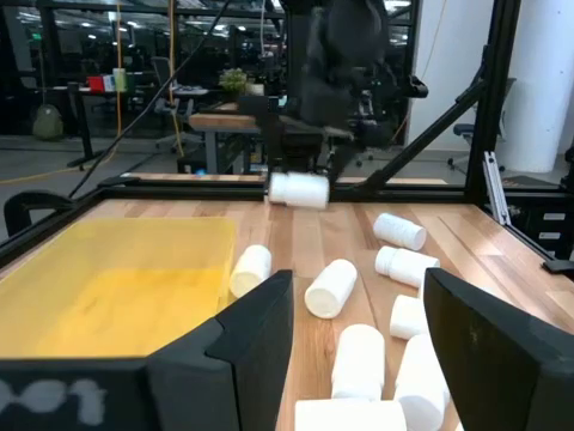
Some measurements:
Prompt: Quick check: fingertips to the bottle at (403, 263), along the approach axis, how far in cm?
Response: Around 32.0 centimeters

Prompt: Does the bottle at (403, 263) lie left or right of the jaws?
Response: Right

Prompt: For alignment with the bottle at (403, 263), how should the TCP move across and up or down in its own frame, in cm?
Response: Right by 7.8 centimeters, down by 15.2 centimeters

